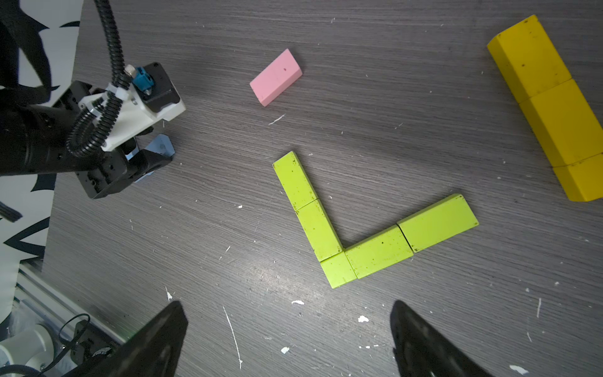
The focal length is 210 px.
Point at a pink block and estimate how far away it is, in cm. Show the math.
Position in the image: (281, 73)
Endpoints: (256, 95), (295, 60)
Size in pixels = √((295 − 256)² + (95 − 60)²) = 52 px
True size ≈ 6.0 cm
Distance = focal length × true size ÷ size in pixels = 210 × 6.0 ÷ 52 = 24.2 cm
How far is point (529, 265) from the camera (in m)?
0.191
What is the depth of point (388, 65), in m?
0.229
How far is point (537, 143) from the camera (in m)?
0.189
